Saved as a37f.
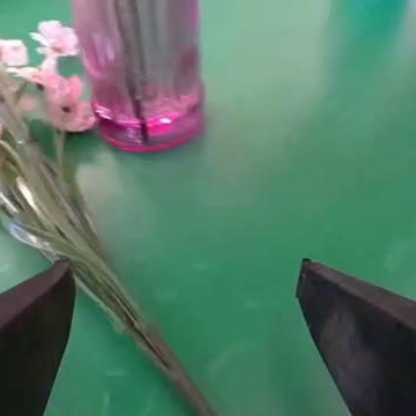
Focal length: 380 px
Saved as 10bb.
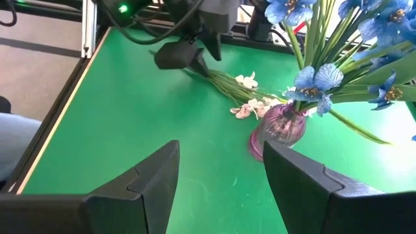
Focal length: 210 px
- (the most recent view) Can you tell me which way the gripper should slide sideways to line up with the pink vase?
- Right.
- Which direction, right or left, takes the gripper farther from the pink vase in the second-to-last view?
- Right.
